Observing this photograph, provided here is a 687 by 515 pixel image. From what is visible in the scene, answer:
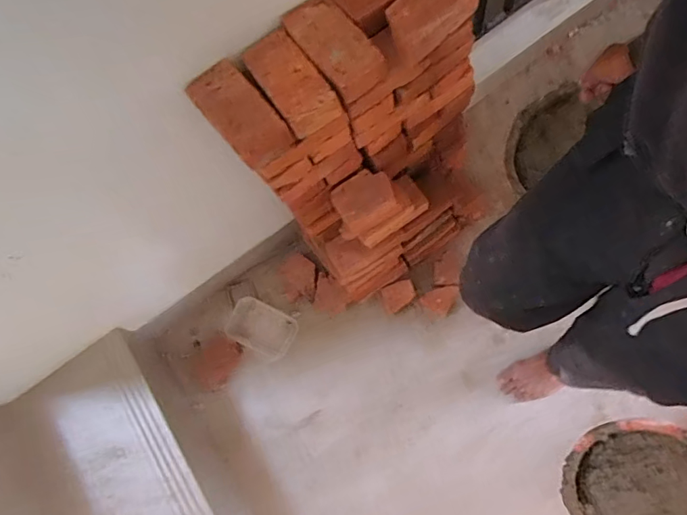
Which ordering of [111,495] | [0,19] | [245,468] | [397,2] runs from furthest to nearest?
[245,468], [111,495], [397,2], [0,19]

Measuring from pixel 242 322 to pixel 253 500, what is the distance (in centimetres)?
41.1

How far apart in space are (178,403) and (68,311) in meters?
0.349

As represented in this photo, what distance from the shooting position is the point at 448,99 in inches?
33.28

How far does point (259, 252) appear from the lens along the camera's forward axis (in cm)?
127.2

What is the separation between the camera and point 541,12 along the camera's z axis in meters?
1.240

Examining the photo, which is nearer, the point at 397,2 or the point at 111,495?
the point at 397,2

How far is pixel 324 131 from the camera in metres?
0.704

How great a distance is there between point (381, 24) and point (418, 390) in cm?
81.1

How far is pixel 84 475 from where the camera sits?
1.040m

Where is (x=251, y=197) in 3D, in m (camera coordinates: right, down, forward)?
(-0.212, -0.140, 1.101)

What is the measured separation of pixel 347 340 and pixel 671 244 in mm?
867

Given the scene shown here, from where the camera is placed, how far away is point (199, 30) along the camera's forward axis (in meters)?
0.692

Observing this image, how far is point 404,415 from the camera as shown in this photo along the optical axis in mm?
1121

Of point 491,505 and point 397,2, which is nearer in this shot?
point 397,2

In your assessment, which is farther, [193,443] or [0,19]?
[193,443]

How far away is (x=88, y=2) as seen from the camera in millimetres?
567

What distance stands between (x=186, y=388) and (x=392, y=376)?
51.4 cm

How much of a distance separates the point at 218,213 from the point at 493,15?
0.839m

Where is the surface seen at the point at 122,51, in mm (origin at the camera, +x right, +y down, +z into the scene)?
(-311, -292, 670)

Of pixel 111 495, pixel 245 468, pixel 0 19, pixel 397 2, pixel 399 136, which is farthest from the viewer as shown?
pixel 245 468

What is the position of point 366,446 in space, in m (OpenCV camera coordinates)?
(0.055, 0.437, 1.102)

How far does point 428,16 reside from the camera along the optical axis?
65.8 cm
